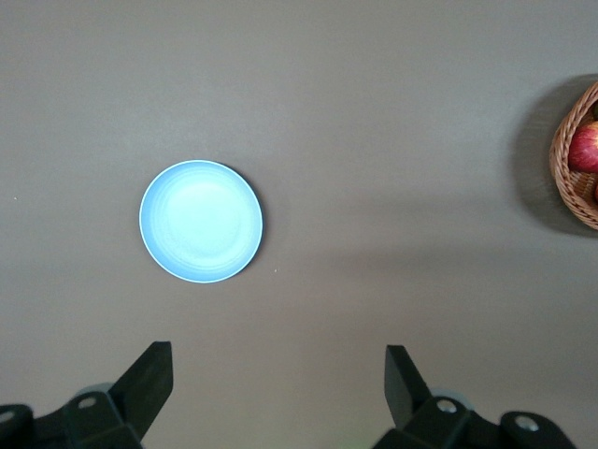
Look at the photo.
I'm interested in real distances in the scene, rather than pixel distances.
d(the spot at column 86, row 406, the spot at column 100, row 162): 579 millimeters.
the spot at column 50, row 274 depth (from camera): 624 millimeters.
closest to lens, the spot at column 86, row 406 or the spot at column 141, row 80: The spot at column 86, row 406.
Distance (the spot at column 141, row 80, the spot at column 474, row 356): 722 millimeters.
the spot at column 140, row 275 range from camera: 621 millimeters.
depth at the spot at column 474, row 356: 632 millimeters.
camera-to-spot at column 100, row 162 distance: 589 millimeters.
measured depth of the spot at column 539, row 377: 635 millimeters.
